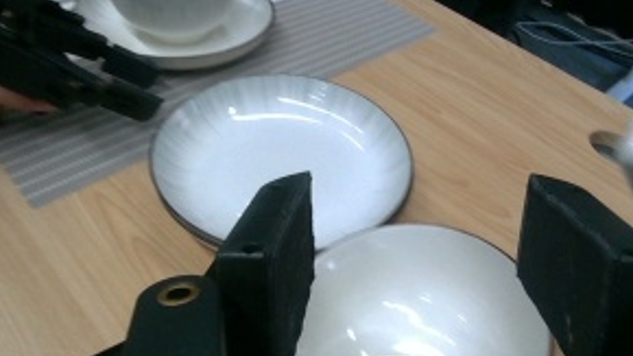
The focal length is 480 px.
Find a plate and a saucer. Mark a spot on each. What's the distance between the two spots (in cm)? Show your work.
Plate: at (269, 127), depth: about 38.3 cm
Saucer: at (201, 57), depth: about 40.8 cm
Difference in the image plane: about 9.0 cm
Depth difference = 40.8 - 38.3 = 2.5 cm
Total distance = sqrt(difference in the image plane^2 + depth difference^2) = sqrt(9.0^2 + 2.5^2) = 9.3 cm
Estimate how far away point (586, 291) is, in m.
0.077
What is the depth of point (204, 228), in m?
0.290
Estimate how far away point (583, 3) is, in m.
2.055
